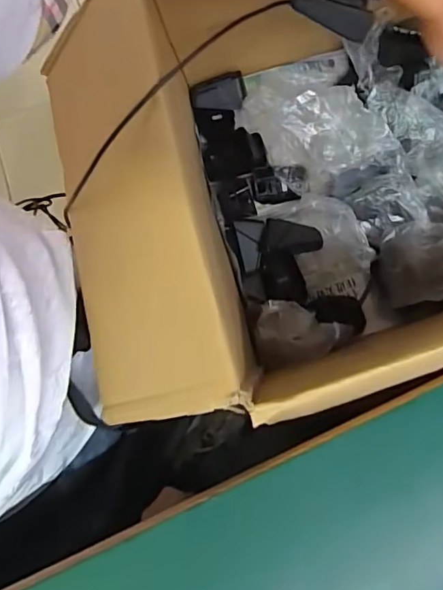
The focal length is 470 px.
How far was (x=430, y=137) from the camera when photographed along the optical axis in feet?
1.57

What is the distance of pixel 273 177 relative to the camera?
550 millimetres

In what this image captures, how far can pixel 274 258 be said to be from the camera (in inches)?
21.97

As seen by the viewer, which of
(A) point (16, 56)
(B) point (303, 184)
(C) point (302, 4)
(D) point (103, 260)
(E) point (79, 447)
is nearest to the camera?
(A) point (16, 56)

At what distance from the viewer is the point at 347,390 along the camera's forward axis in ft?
0.95

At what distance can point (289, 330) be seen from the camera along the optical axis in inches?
17.24

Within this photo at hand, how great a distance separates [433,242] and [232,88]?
0.29 m

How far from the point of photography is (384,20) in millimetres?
489

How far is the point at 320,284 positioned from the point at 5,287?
0.32 meters

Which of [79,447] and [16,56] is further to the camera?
[79,447]

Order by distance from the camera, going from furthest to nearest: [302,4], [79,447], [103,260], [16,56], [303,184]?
[303,184], [79,447], [103,260], [302,4], [16,56]

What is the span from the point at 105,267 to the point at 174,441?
18.0cm

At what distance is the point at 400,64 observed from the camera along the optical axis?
1.638ft

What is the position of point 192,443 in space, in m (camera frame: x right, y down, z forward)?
(-0.020, 0.128, 0.489)

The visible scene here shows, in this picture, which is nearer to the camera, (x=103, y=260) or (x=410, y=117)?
(x=103, y=260)

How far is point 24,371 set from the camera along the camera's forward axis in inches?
15.53

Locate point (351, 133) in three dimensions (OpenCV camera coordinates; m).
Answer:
(0.142, -0.175, 0.471)

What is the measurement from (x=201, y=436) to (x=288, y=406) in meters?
0.21

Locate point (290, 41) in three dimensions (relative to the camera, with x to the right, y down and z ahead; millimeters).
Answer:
(83, -309, 516)

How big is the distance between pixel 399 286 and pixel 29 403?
339mm

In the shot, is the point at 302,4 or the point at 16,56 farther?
the point at 302,4

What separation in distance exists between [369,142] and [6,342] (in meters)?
0.37

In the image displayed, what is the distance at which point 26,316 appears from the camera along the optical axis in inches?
14.73
